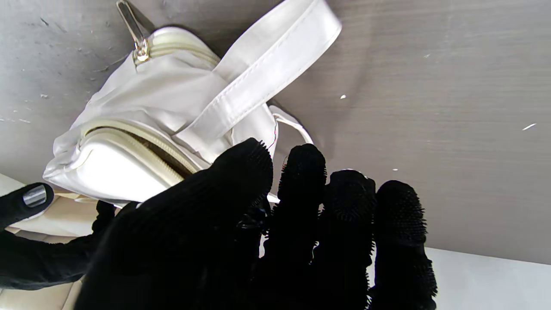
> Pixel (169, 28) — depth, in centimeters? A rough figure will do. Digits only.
17
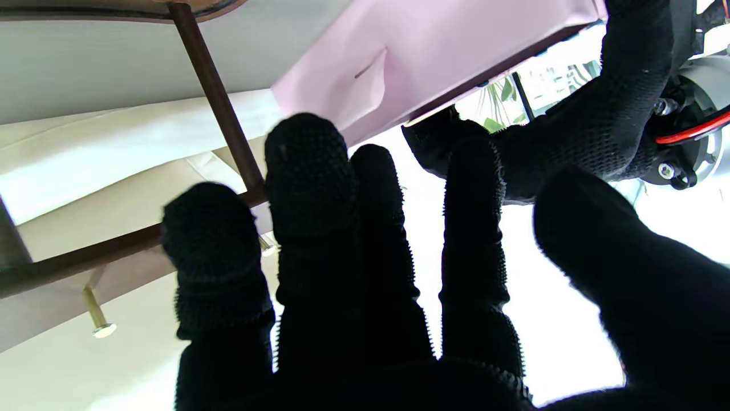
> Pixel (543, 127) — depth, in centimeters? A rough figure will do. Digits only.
16
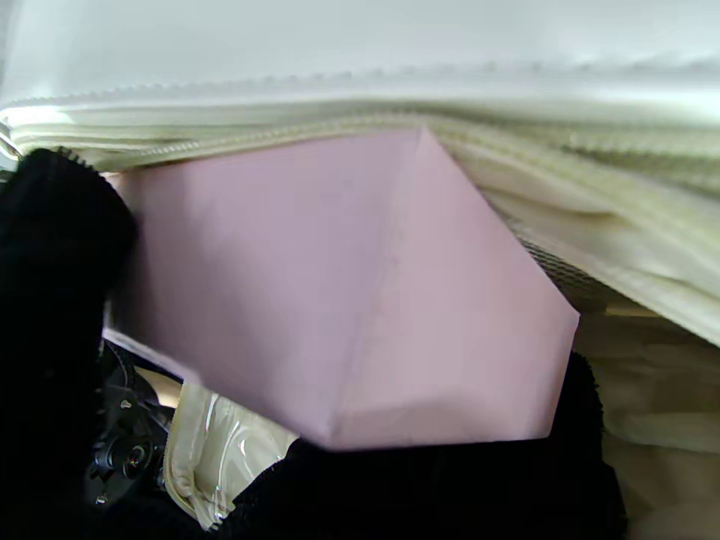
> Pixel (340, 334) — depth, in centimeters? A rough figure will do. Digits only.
5
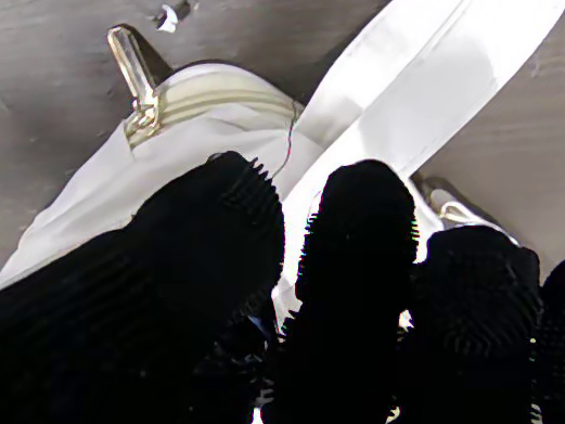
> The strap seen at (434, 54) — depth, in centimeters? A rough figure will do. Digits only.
17
